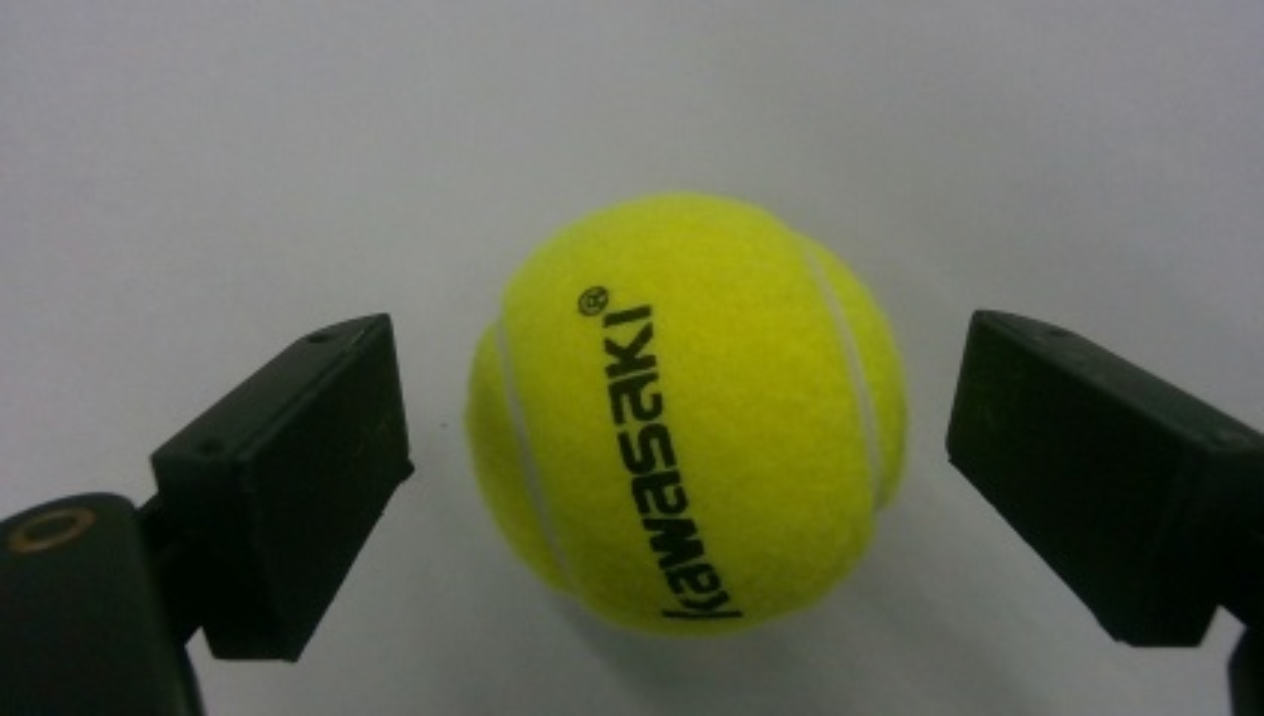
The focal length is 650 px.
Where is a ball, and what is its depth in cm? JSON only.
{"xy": [687, 410], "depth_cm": 7.5}
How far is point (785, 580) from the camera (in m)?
0.079
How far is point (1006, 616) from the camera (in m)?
0.126
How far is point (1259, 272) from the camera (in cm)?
13.7
